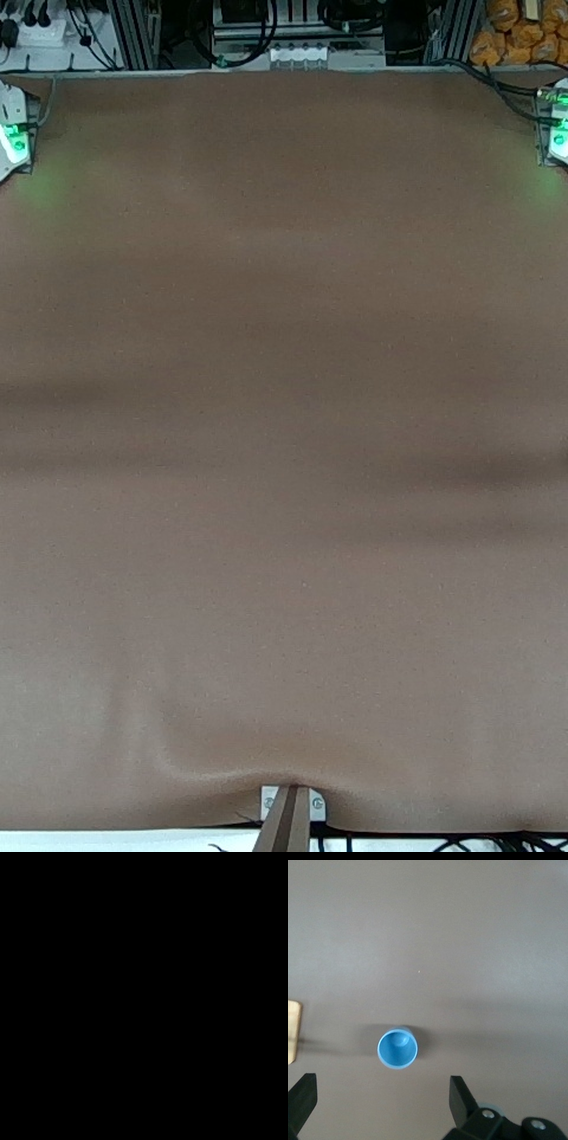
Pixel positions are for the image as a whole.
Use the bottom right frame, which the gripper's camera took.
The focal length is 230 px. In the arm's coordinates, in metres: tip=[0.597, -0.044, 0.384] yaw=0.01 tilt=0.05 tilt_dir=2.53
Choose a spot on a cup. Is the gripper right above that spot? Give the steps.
Cup: at (398, 1048)
Going straight down, the gripper lands at: (400, 1018)
Offset right in the image ≈ -0.008 m
Offset up in the image ≈ -0.072 m
Image right, in the arm's axes = (cos(yaw), sin(yaw)) = (cos(0.01), sin(0.01)) = (1.000, 0.010)
Image up, in the arm's axes = (-sin(yaw), cos(yaw)) = (-0.010, 1.000)
Move = offset right × image right + offset up × image up = -0.008 × (1.000, 0.010) + (-0.072) × (-0.010, 1.000) = (-0.007, -0.072) m
Target = tip + move = (0.597, -0.044) + (-0.007, -0.072) = (0.590, -0.116) m
Distance to move = √((-0.007)² + (-0.072)²) = 0.072 m
Lined up (within 0.02 m)? 0.072 ≥ 0.02, so no
